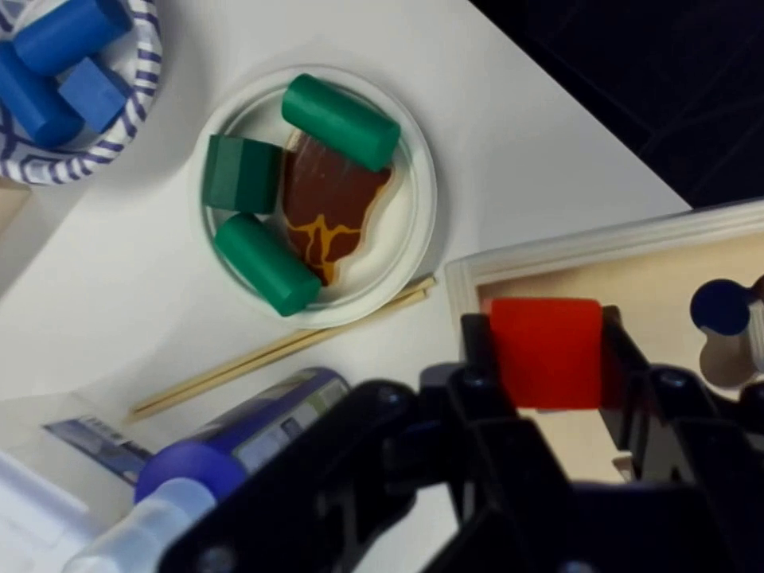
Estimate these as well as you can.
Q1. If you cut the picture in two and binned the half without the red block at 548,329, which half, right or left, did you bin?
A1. left

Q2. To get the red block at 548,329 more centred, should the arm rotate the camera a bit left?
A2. no

